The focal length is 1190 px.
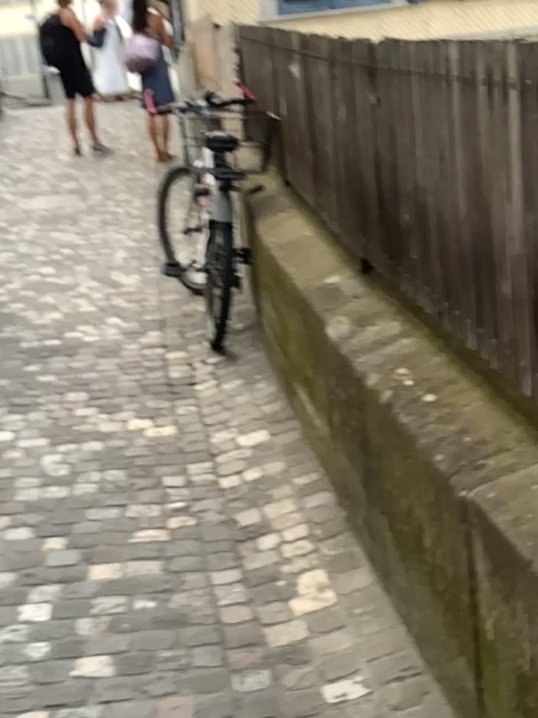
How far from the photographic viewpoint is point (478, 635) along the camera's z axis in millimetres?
2006

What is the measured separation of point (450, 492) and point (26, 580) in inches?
58.3

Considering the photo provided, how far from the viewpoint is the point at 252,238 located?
15.1 feet

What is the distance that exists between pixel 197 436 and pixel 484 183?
2.15 metres

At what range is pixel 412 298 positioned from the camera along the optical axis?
2.88 m

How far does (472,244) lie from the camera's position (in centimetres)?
222

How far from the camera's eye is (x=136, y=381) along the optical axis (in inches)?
187

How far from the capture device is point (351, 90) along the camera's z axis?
3182 millimetres

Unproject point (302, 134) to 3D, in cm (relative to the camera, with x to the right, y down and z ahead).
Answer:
(12, -80, 430)

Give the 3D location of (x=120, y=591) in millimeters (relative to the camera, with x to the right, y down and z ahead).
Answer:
(-387, 603, 3048)

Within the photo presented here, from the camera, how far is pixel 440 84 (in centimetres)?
233

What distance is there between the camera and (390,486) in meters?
2.44

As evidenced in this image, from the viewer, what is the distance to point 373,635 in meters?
2.66

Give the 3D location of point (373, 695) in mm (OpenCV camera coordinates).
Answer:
(219, 703, 2437)
